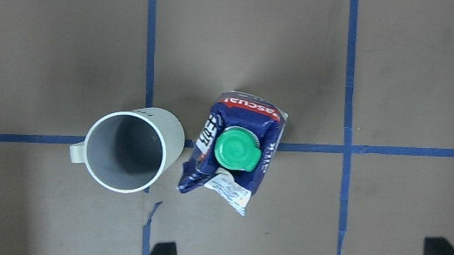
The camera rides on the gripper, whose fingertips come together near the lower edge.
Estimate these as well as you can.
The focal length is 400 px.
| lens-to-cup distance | 50.3 cm |
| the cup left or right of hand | left |
